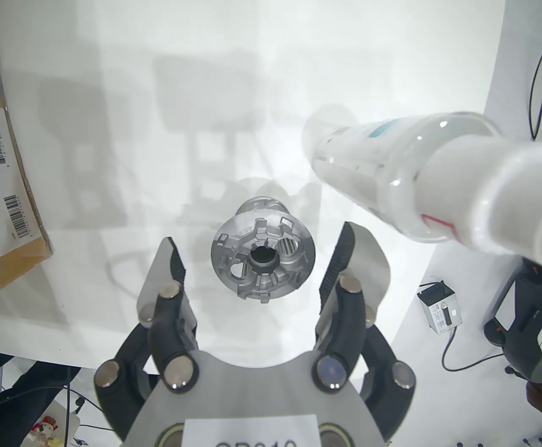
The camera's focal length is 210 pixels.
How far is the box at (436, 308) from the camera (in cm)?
83.4
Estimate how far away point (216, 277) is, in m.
0.19
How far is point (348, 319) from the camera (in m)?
0.07
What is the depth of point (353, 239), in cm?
9.4
